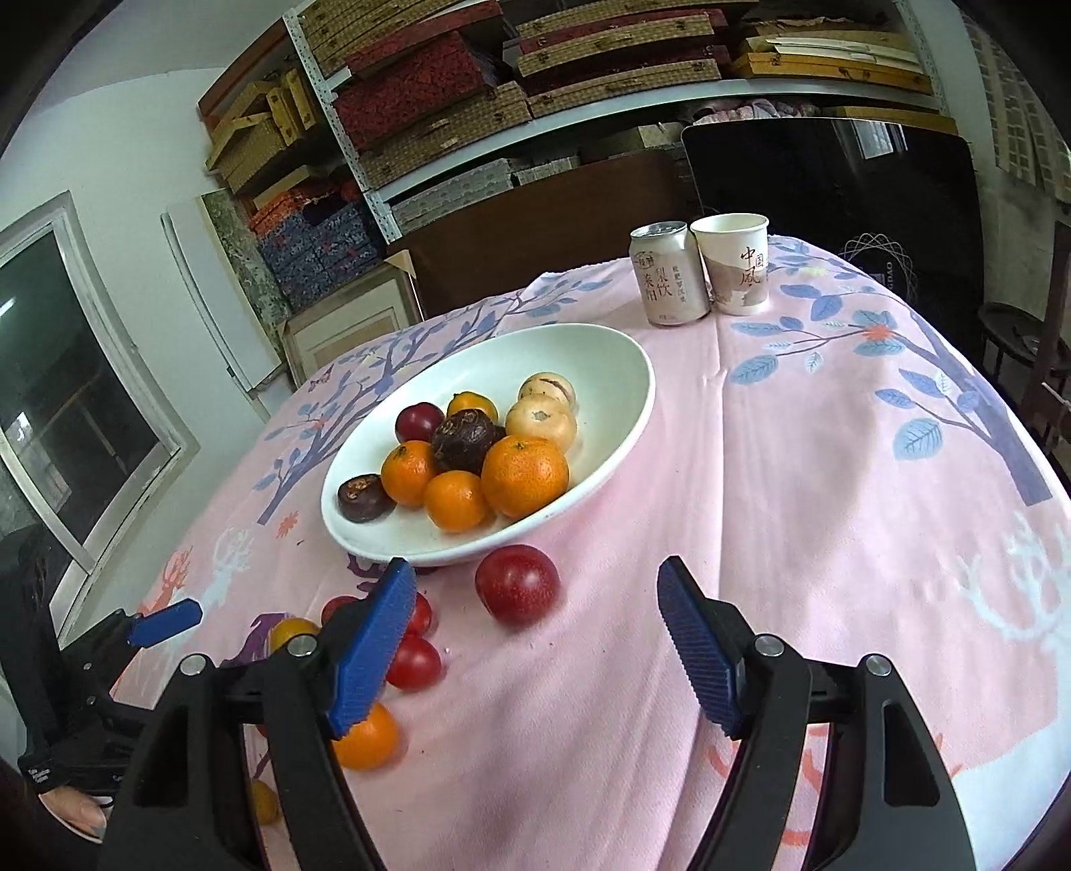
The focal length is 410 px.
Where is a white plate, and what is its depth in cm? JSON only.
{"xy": [602, 382], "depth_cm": 29.6}
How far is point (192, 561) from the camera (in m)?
0.350
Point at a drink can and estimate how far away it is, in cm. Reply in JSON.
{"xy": [670, 281], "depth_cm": 32.3}
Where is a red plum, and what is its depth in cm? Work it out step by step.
Location: (518, 585)
Opposite edges: (494, 551), (543, 618)
Size in the image = sqrt((543 - 494)^2 + (618 - 551)^2) = 83 px
Actual size: about 3.7 cm
Depth = focal length * actual size / size in the image = 410 * 3.7 / 83 = 18.3 cm
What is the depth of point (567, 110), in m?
0.801
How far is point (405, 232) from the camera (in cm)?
113.1
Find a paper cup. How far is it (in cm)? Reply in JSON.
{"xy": [733, 265], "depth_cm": 29.3}
